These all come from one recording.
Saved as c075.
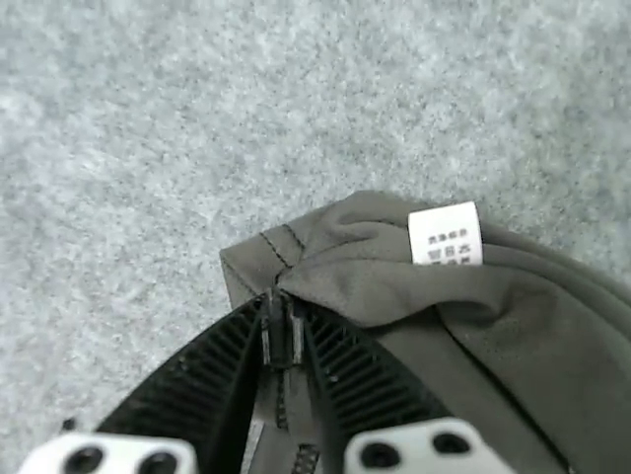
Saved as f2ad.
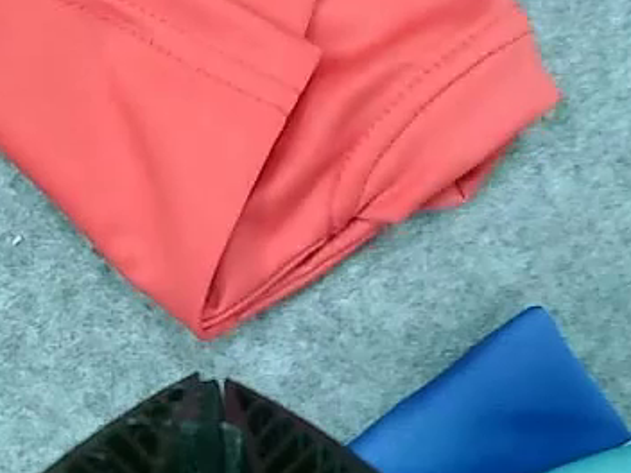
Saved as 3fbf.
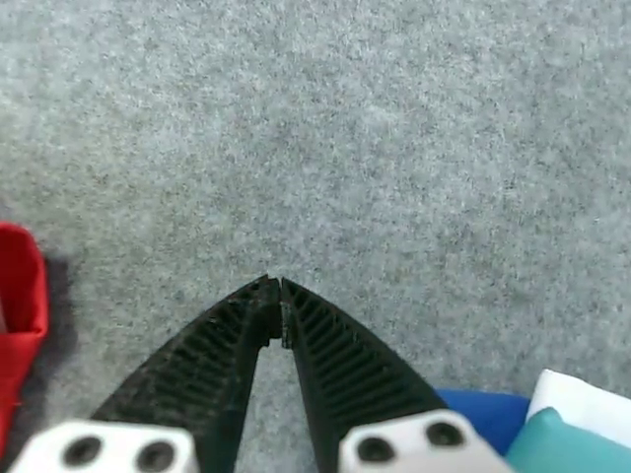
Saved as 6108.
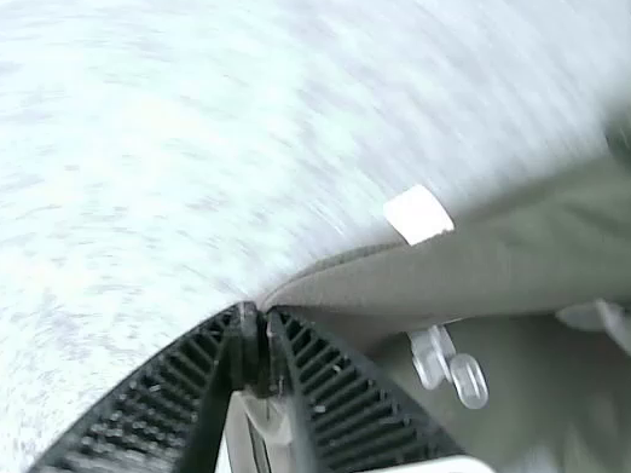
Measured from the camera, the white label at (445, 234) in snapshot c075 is 11.7 cm away.
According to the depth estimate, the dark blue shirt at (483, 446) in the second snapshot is 24.3 cm from the camera.
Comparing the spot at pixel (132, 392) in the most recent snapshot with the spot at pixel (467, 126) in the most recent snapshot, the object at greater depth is the spot at pixel (467, 126) in the most recent snapshot.
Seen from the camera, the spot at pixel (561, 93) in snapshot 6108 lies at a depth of 25.4 cm.
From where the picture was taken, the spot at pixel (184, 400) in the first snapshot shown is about 8.7 cm away.
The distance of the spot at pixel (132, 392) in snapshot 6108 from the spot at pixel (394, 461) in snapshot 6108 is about 4.6 cm.
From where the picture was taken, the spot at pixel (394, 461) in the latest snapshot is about 8.2 cm away.
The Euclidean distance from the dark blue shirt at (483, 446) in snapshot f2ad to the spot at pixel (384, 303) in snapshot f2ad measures 5.2 cm.
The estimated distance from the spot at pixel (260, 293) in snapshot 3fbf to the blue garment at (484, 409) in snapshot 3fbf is 9.1 cm.
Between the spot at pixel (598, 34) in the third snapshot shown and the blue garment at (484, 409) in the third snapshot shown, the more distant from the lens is the spot at pixel (598, 34) in the third snapshot shown.
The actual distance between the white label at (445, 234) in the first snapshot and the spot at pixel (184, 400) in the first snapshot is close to 7.5 cm.
